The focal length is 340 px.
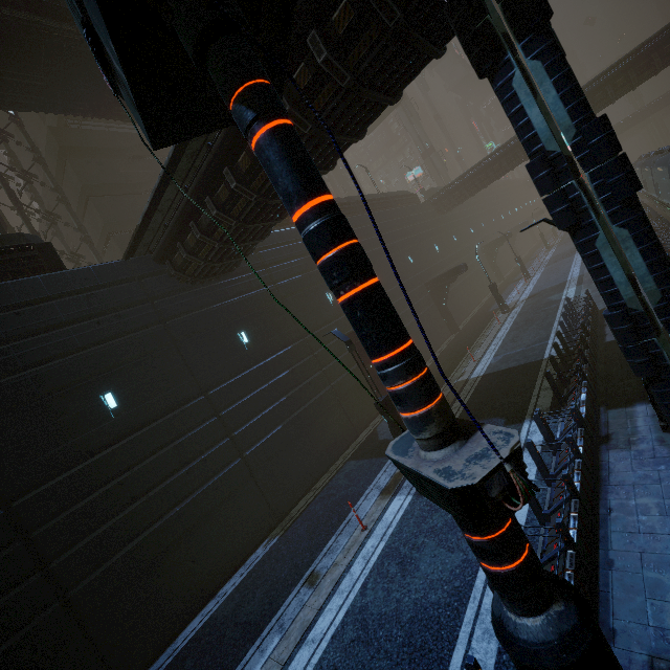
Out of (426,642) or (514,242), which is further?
(514,242)

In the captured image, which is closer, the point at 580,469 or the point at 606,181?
the point at 606,181

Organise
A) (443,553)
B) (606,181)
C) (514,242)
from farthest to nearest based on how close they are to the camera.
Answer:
(514,242), (443,553), (606,181)

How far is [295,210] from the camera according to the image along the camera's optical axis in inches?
71.3

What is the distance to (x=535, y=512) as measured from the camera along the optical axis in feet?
23.0

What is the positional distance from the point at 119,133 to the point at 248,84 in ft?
108

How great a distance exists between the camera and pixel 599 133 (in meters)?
5.14

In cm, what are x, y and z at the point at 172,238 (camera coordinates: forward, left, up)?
(1216, 591, 352)

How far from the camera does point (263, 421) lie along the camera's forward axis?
561 inches

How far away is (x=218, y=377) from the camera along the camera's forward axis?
13820 mm

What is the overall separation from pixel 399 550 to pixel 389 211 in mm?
25759

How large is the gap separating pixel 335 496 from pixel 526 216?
7273cm

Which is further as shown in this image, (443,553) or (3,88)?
(3,88)

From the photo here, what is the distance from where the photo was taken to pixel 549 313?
65.9ft

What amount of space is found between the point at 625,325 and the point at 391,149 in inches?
3226

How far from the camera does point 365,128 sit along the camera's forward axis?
9242 mm

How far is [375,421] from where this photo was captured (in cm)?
1847

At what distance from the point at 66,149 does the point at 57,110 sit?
6.68 m

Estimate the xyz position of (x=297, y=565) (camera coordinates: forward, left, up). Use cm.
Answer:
(1021, 113, -704)

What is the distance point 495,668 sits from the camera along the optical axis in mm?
5238

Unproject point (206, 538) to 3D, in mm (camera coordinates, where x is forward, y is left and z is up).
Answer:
(11586, 4435, -7042)

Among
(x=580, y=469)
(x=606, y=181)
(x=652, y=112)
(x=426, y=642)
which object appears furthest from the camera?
(x=652, y=112)

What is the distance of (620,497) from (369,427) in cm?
1208
